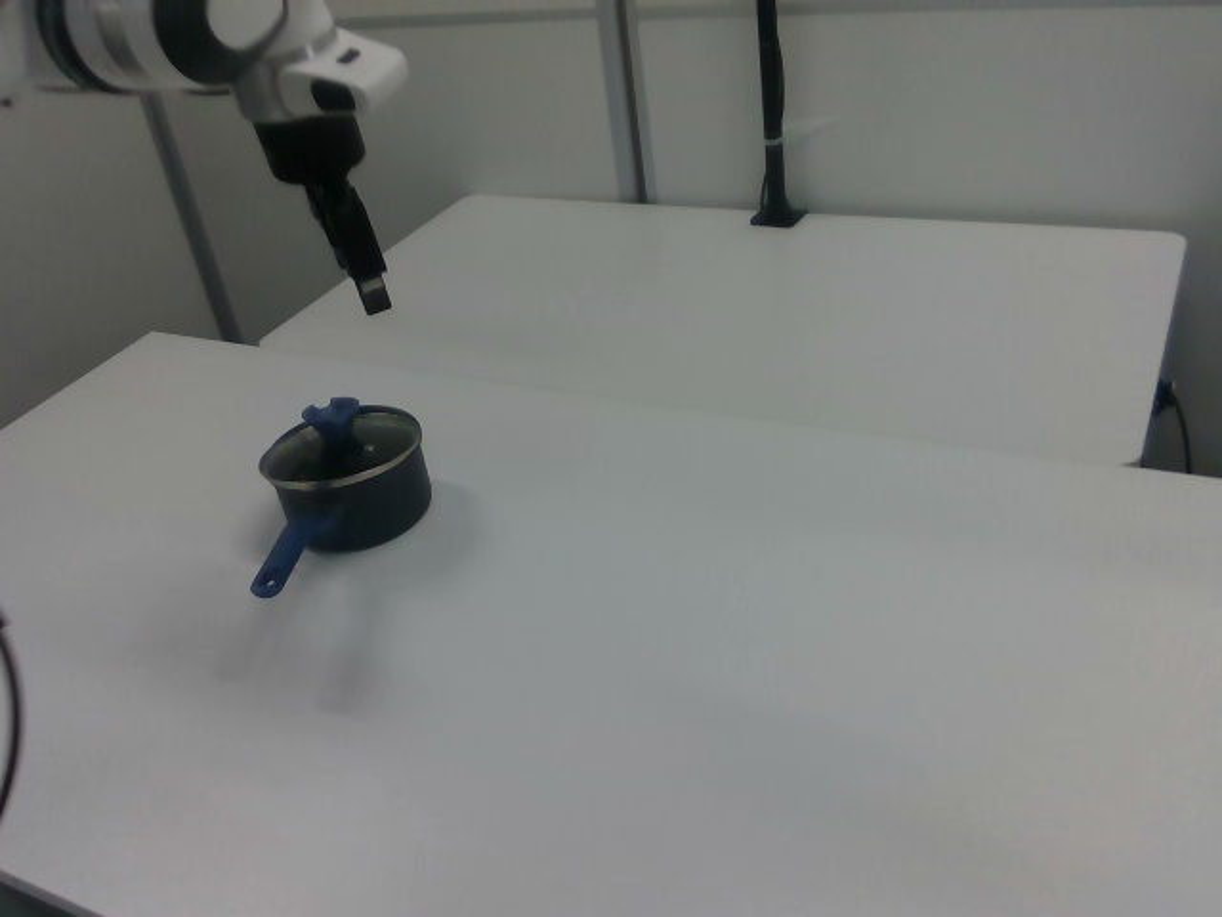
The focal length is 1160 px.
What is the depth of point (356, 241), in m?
0.889
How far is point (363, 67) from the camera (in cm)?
82.9
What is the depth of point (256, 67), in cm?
82.3
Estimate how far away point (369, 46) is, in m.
0.852
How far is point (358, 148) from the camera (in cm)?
89.9
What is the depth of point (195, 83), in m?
0.750
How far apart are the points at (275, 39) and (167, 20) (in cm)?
10.9
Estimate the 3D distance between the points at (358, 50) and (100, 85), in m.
0.179
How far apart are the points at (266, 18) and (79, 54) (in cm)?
12.1
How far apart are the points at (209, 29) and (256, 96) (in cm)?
11.3
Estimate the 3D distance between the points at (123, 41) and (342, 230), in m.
0.205
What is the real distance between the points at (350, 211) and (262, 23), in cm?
15.6
